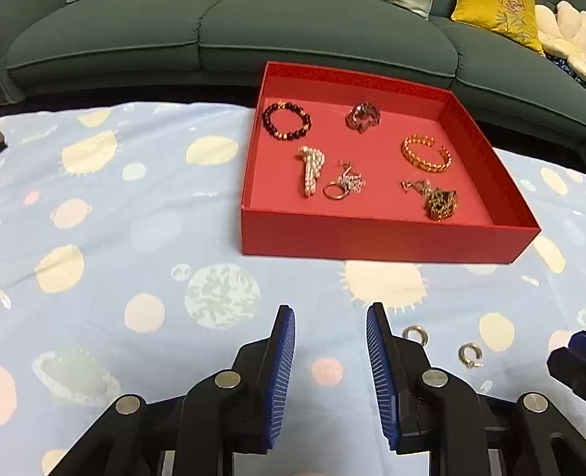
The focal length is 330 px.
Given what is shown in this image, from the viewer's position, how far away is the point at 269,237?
0.741ft

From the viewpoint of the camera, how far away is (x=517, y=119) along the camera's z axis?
87.2cm

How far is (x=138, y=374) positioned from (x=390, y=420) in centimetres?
16.9

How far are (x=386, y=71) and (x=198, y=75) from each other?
0.510m

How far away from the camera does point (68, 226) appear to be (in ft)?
0.793

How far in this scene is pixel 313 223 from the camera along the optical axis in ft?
0.707

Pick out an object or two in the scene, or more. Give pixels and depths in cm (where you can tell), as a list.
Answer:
- green sofa (277, 27): 72.2 cm
- red tray (374, 243): 23.3 cm
- light blue cloth (87, 259): 22.6 cm
- gold bangle (426, 152)
- dark bead bracelet (286, 120)

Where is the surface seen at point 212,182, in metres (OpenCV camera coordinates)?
(-0.072, -0.048, 0.288)

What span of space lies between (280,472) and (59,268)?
0.214 metres

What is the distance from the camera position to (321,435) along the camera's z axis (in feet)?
0.557

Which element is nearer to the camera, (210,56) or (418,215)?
(418,215)

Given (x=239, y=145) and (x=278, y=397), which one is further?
(x=239, y=145)

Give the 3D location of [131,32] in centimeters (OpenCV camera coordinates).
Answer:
(-44.7, -53.6, 69.4)

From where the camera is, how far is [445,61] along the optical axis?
0.763 meters

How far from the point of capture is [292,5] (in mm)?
766

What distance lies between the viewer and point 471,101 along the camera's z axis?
825 mm

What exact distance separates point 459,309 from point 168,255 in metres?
0.223

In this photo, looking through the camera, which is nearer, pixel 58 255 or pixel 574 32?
pixel 58 255
